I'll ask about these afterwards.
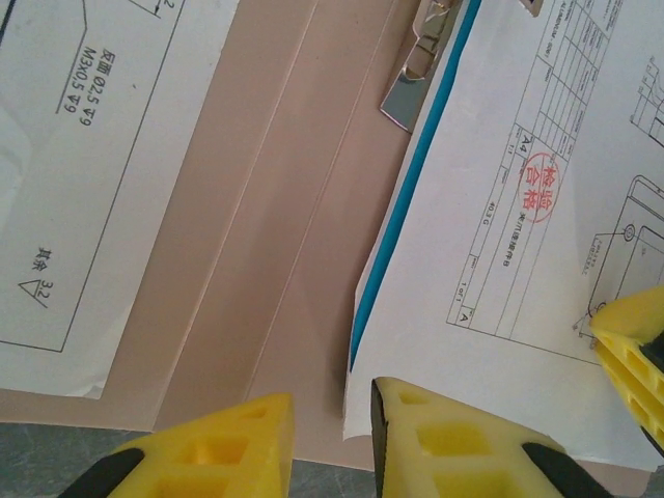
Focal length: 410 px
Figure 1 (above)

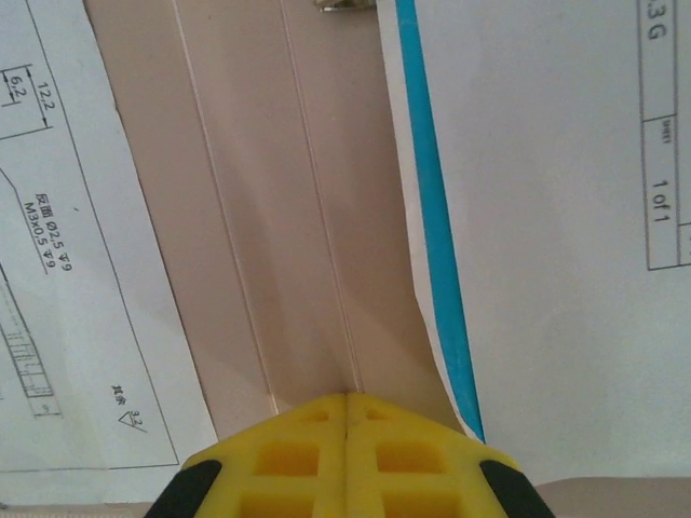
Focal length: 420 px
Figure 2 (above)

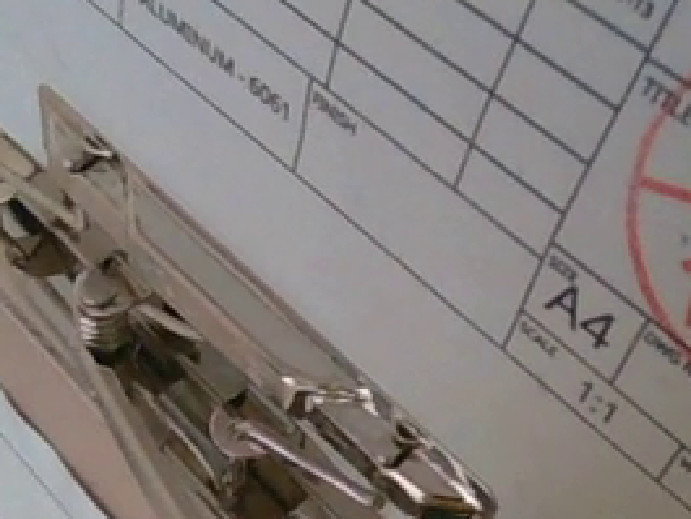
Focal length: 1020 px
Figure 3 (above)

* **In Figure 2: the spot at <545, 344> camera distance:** 8.2 cm.
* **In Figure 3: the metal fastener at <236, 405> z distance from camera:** 12.0 cm.
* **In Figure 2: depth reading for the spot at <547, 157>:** 7.3 cm.
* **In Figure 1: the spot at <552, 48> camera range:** 14.6 cm.
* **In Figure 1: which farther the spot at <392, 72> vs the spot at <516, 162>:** The spot at <516, 162>.
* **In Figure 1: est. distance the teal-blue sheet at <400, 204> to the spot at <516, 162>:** 5.2 cm.
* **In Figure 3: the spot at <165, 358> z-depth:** 12.8 cm.
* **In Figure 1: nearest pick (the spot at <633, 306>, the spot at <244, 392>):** The spot at <244, 392>.
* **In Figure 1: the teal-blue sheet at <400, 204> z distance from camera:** 12.8 cm.
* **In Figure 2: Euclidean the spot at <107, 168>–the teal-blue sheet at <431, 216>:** 6.7 cm.
